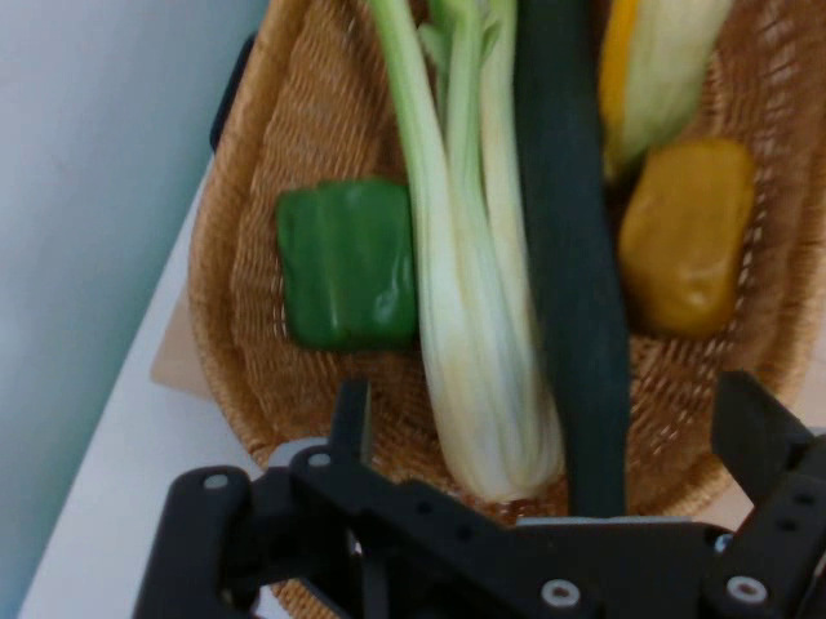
Tell me how far into the scene the dark cucumber sits, measured from the camera. I need it in cm. Just the number. Answer: 32.8
Report the point-to-point distance between the celery stalk at pixel column 474, row 348 and the green pepper at pixel column 346, row 265. I need it in cm. Just the number. Answer: 6.8
What's your best estimate of how long the yellow pepper at pixel column 687, row 235 is (cm)? Just the number. Answer: 8.8
Tell me the distance from the viewpoint to the celery stalk. I need it in cm. Just the number. Answer: 33.7
what is distance of the green pepper at pixel column 346, row 265 to the camera
I need it in cm. Just the number. Answer: 34.6
Tell me how far into the scene the yellow pepper at pixel column 687, row 235 sits, measured from the camera. I need it in cm. Just the number. Answer: 33.0
